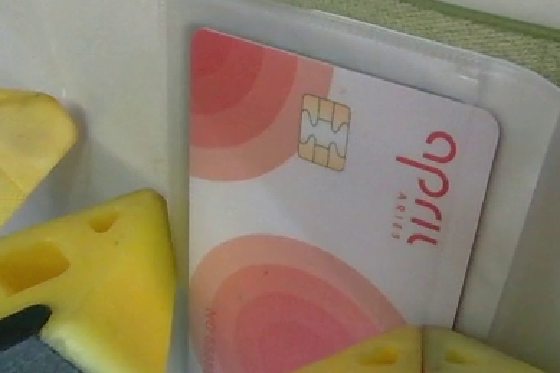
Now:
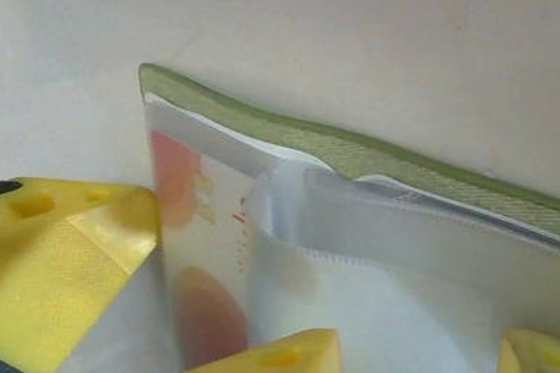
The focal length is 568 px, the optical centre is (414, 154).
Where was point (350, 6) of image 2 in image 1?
out of view
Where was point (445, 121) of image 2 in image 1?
out of view
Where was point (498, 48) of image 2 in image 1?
out of view
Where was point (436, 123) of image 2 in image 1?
out of view
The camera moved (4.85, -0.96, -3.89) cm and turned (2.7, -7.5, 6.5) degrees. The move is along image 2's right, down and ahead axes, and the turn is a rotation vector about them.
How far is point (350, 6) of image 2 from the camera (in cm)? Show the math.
In image 1: out of view, so can't triangulate
Depth ≈ 10.1 cm
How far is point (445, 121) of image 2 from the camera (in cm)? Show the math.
In image 1: out of view, so can't triangulate
Depth ≈ 9.5 cm
